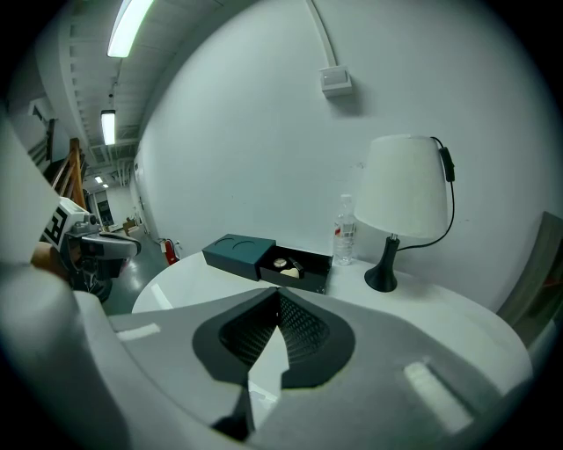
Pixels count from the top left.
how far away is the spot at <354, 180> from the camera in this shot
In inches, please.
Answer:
roughly 14.2in
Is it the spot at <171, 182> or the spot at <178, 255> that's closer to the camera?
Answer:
the spot at <171, 182>
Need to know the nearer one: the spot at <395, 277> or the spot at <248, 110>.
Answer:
the spot at <395, 277>
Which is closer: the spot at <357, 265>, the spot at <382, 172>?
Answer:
the spot at <382, 172>
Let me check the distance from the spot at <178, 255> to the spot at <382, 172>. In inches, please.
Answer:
roughly 90.9in
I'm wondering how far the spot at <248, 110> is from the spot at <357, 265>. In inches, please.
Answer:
roughly 28.6in
